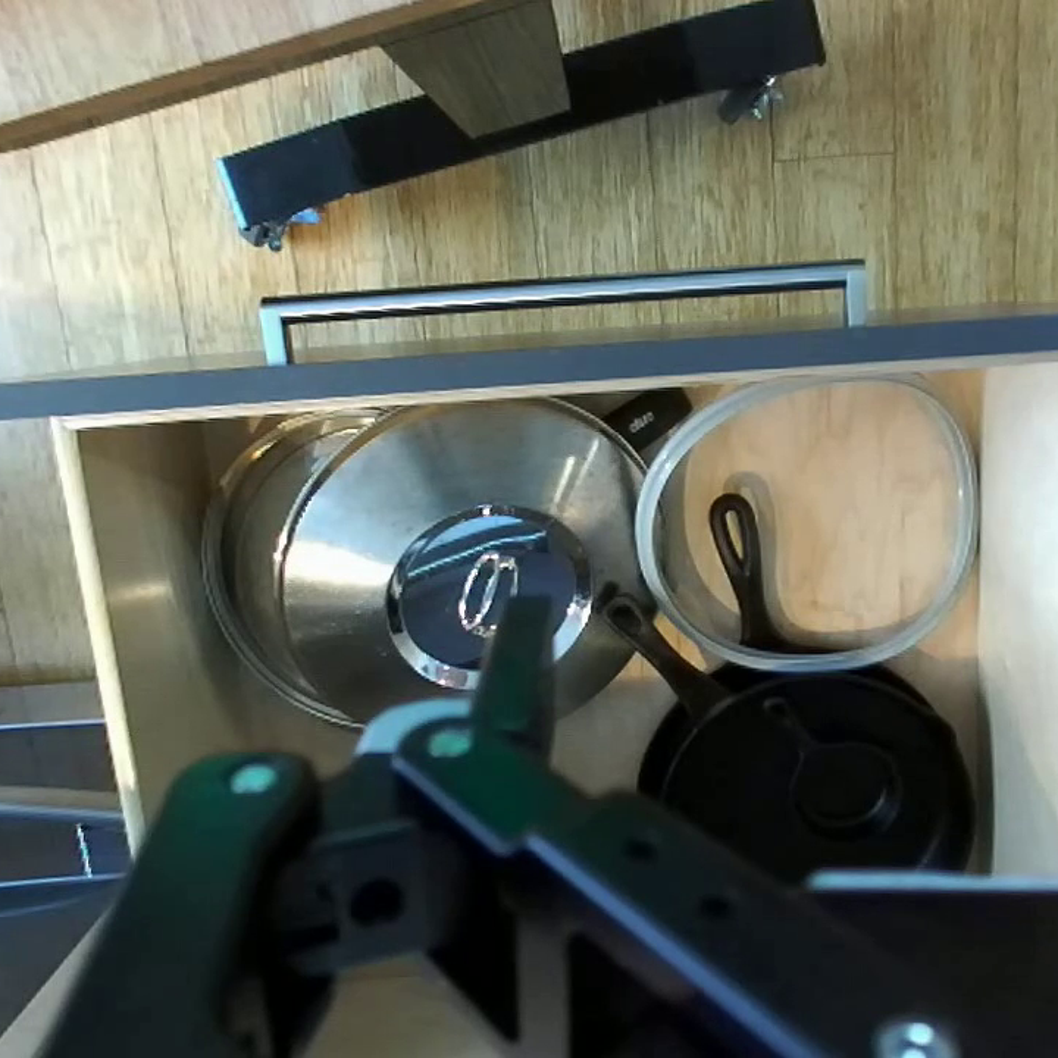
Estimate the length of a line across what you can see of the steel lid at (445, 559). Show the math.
Physical span ~ 25.2 cm
Edge pixels: (282, 569), (634, 549)
Apparent span = sqrt((634 - 282)**2 + (569 - 549)**2) = 353 px
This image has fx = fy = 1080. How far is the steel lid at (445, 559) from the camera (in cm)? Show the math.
Distance = focal length * physical span / apparent span = 1080 * 25.2 / 353 = 77.1 cm
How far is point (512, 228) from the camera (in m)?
1.217
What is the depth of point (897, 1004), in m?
0.073
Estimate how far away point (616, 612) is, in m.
0.812
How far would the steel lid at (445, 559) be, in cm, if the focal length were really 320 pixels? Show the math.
Distance = focal length * physical span / apparent span = 320 * 25.2 / 353 = 22.8 cm
